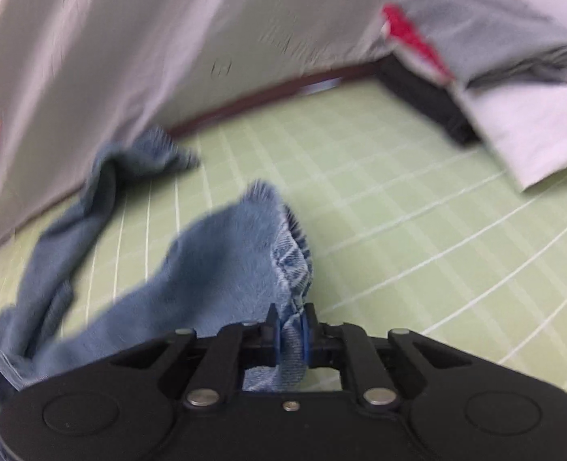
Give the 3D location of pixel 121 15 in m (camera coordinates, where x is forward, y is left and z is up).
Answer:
(0.287, 0.223, 0.291)

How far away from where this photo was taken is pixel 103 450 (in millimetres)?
35

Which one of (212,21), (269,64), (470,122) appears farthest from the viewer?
(269,64)

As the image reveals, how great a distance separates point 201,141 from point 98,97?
0.181 meters

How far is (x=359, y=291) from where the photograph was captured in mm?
200

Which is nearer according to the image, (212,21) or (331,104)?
(212,21)

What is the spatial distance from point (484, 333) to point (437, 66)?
0.925 feet

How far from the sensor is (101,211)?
328 mm

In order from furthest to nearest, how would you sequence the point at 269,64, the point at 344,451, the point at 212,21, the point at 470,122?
the point at 269,64 > the point at 212,21 > the point at 470,122 > the point at 344,451

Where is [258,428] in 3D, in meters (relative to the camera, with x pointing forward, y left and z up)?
(0.047, 0.005, -0.036)

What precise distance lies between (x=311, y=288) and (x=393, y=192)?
0.399 feet

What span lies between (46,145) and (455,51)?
57.6cm

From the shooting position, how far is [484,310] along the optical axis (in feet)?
0.536

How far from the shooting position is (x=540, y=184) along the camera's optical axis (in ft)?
0.731

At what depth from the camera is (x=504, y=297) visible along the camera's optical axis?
0.164 m

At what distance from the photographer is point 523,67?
0.206 m

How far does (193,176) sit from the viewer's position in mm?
358

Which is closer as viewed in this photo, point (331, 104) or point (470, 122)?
point (470, 122)

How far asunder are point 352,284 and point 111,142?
0.412 m

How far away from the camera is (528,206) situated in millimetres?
209

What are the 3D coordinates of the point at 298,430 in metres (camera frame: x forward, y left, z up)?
(0.046, -0.002, -0.037)

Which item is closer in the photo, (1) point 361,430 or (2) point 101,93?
(1) point 361,430

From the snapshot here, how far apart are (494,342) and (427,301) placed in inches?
2.22
